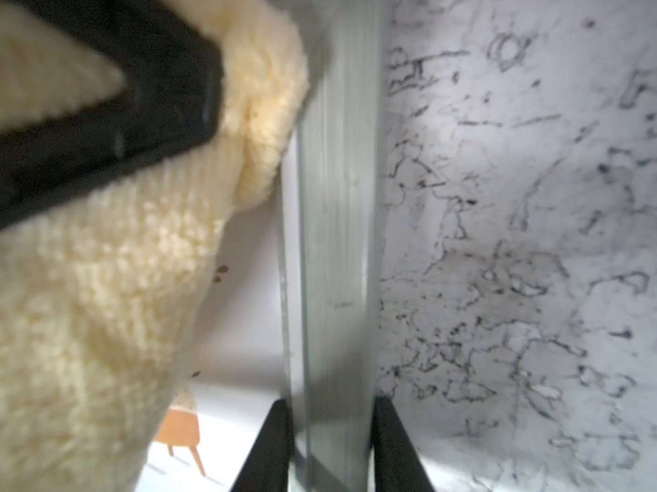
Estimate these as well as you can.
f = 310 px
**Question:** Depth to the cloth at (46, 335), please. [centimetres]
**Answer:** 4.8 centimetres.

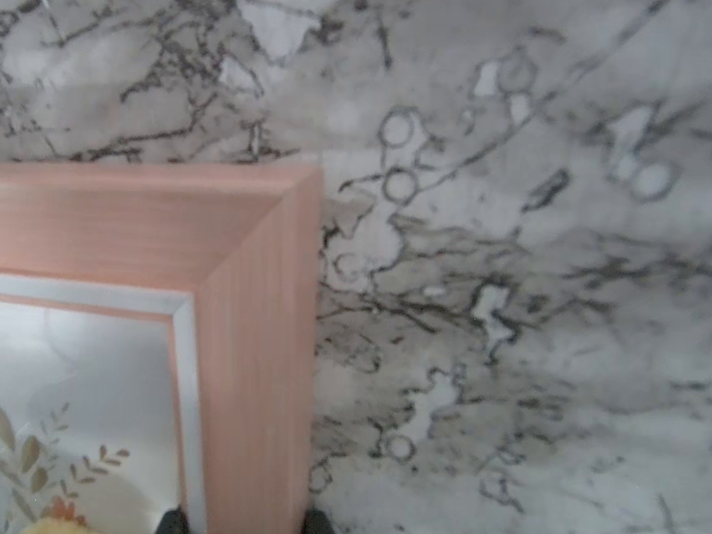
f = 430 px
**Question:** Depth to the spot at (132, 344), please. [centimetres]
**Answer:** 7.6 centimetres.

